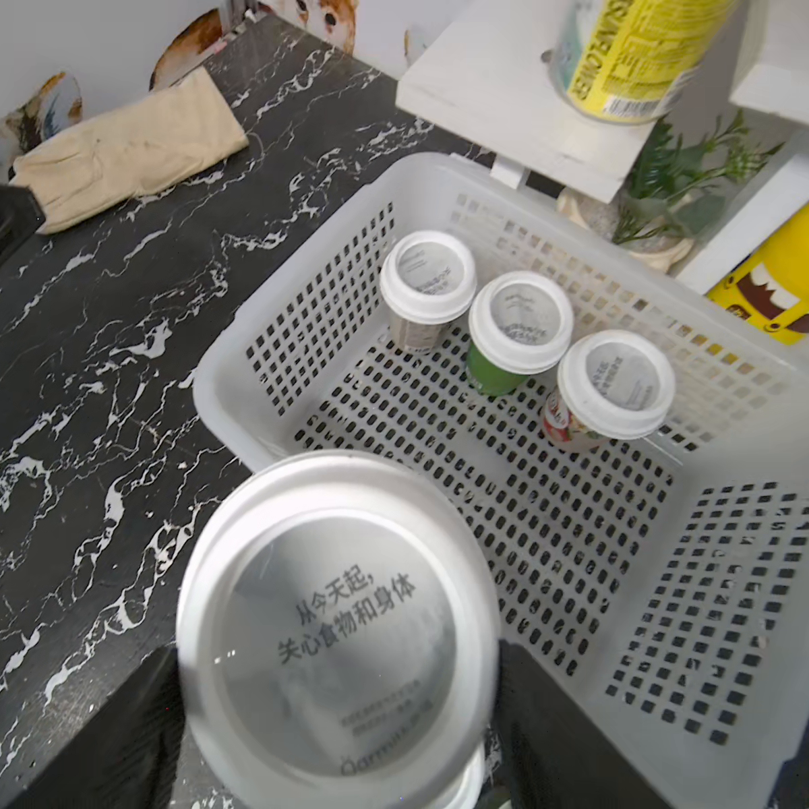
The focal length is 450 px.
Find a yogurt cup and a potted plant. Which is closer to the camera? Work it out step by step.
Yogurt cup: at (613, 394), depth ≈ 30.3 cm
Potted plant: at (667, 203), depth ≈ 33.6 cm
Compare the depths: 30.3 < 33.6
Answer: yogurt cup
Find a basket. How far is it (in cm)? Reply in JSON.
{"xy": [676, 551], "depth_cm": 32.5}
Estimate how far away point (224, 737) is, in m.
0.082
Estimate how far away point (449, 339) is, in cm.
40.2
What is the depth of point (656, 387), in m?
0.298
